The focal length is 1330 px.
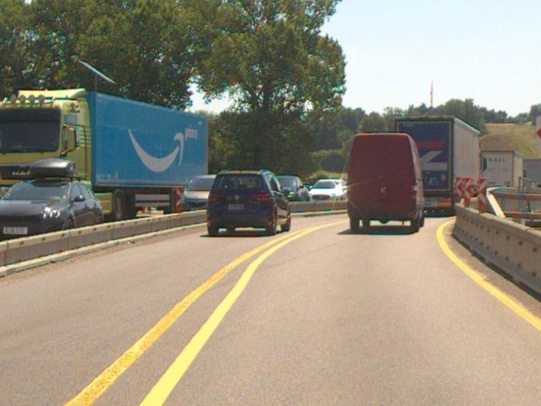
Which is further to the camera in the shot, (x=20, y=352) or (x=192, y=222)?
(x=192, y=222)

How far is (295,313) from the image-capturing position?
15.8 meters

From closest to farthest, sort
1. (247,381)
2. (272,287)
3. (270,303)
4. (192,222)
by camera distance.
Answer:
(247,381)
(270,303)
(272,287)
(192,222)

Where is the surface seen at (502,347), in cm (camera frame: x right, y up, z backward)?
(228, -136, -1299)

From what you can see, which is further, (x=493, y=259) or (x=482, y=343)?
(x=493, y=259)

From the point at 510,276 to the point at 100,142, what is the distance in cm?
2400

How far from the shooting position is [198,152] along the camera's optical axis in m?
54.4

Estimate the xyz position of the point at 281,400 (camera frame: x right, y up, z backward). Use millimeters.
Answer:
(82, -1391, -9817)

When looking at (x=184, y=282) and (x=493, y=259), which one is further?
(x=493, y=259)

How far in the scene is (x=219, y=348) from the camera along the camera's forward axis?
1257 cm

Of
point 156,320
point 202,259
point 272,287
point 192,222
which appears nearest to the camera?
point 156,320

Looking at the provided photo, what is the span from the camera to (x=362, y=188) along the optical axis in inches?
1421

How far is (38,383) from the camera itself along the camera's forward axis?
10.3 m

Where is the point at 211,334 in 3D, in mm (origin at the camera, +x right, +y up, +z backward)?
(-599, -1277, -13515)

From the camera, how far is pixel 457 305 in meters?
16.8

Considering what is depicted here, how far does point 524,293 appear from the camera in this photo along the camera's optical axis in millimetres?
18327

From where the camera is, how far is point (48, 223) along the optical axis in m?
28.1

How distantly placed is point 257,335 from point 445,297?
15.9ft

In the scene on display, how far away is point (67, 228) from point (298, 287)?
32.7 feet

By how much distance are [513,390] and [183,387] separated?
2.58 metres

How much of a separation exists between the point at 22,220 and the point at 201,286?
381 inches

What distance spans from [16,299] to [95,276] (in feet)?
11.7

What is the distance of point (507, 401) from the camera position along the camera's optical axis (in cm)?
996
